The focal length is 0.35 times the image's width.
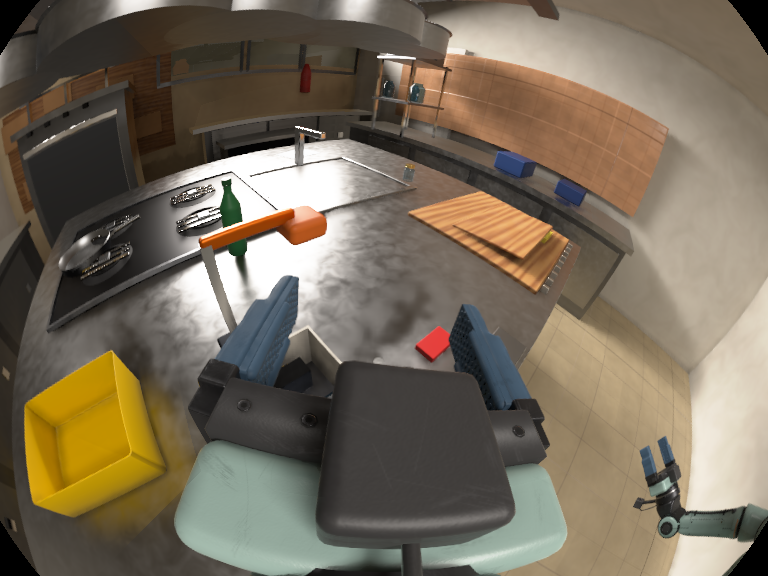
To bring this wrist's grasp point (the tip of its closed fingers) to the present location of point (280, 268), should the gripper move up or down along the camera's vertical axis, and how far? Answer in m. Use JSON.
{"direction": "up", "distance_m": 0.077}

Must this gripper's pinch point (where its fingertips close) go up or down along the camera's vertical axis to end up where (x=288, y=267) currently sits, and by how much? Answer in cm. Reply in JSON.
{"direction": "up", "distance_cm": 8.0}

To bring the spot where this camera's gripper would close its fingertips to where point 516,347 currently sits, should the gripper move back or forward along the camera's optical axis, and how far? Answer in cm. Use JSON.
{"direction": "forward", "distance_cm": 48.4}

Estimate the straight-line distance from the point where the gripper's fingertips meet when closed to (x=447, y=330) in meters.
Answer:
0.62

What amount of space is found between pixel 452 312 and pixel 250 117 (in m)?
3.73

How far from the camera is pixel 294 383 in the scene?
0.49 metres

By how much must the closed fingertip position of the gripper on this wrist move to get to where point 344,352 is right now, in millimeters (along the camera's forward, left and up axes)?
(484, 93, -144)

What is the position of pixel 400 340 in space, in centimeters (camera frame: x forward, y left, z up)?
(69.3, -4.3, -13.6)

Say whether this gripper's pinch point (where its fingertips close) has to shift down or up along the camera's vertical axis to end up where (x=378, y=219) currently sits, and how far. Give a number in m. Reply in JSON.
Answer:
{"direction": "up", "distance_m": 0.316}

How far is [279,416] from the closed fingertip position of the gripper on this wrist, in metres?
0.10

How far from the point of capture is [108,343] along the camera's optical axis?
48.8 centimetres

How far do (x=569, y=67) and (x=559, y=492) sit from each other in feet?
12.69

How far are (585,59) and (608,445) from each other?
145.23 inches

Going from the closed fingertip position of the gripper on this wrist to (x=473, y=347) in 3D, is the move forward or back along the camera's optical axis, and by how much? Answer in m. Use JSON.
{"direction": "back", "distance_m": 0.034}

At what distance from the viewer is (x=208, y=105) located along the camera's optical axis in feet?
8.52

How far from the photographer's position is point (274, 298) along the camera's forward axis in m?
0.12

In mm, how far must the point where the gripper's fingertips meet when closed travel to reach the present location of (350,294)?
645

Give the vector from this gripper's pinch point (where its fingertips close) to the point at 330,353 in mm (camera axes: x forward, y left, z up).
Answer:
(326, 96, -108)

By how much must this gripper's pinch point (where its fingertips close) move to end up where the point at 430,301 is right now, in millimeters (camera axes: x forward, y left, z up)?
(662, -146, -28)

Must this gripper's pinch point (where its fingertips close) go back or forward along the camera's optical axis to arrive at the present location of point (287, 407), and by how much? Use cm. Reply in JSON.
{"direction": "back", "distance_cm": 9.5}
